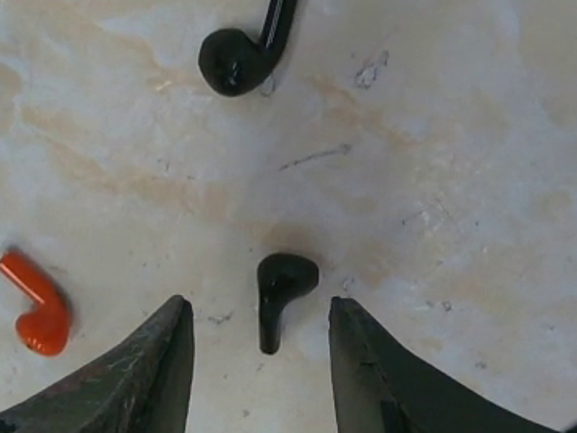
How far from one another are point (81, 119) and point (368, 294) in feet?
0.294

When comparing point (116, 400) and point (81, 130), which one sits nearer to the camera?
point (116, 400)

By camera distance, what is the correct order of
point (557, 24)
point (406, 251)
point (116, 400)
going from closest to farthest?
point (116, 400), point (557, 24), point (406, 251)

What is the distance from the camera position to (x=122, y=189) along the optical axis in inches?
6.53

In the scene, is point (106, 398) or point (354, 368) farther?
point (354, 368)

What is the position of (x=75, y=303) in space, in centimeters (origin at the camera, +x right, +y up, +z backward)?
(-6.2, -2.5, -18.0)

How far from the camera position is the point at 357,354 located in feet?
0.348

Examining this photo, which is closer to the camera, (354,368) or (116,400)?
(116,400)

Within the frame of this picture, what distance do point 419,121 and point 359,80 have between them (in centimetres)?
1.8

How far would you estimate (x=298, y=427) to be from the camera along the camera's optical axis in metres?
0.191

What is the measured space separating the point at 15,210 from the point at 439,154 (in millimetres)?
115

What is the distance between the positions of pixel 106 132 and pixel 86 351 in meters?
0.069

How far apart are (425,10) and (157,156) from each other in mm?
75

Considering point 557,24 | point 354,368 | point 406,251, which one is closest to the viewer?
point 354,368

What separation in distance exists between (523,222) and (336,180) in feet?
0.164

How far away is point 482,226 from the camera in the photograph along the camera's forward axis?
0.534 feet

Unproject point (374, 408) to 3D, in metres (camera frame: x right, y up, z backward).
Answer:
(0.012, -0.027, -0.086)

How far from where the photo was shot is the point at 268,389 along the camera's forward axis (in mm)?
186

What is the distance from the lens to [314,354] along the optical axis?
0.181 metres

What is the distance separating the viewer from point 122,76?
0.155 m

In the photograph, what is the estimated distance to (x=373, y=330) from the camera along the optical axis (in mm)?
119

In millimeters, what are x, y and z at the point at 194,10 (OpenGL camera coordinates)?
(-22, 49, -148)

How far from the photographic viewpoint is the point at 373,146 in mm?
157
